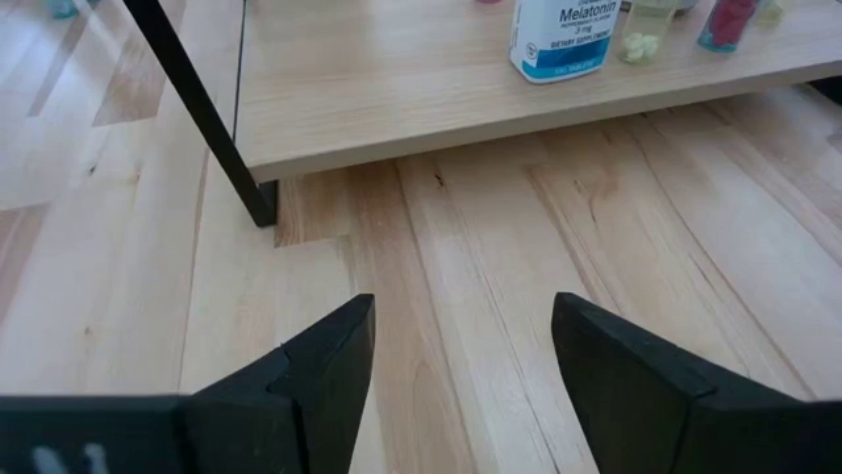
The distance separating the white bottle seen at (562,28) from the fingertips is 174 mm.
